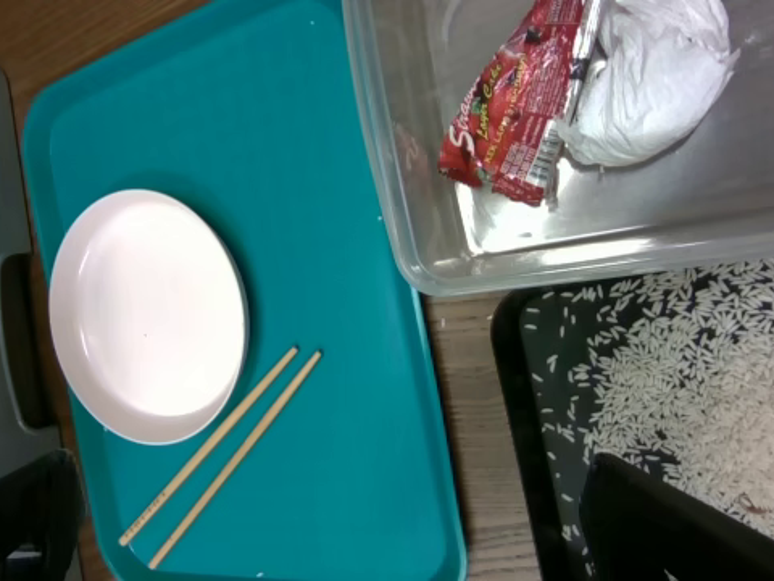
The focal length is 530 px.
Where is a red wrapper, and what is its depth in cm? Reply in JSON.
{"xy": [500, 147], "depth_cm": 27.1}
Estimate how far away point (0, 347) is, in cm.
42.5
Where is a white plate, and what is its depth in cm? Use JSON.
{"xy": [149, 312], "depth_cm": 40.4}
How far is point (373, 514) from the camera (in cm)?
34.1
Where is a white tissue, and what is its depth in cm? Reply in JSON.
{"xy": [650, 96], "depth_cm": 22.5}
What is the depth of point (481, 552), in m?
0.312
